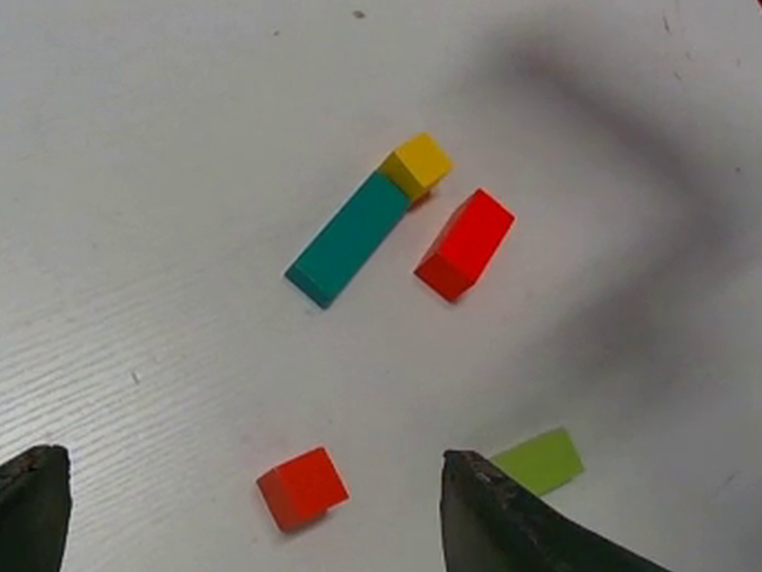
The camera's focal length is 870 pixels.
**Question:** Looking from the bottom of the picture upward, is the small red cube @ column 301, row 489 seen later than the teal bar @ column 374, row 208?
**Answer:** no

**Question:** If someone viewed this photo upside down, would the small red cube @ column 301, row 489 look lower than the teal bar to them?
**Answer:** no

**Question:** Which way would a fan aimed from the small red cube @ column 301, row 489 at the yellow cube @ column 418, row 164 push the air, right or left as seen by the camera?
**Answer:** right

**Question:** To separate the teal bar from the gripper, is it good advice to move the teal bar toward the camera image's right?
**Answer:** yes

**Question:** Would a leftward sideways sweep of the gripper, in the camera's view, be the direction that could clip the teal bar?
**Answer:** no

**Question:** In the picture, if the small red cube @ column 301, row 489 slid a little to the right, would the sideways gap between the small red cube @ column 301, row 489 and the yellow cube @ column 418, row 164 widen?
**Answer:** no

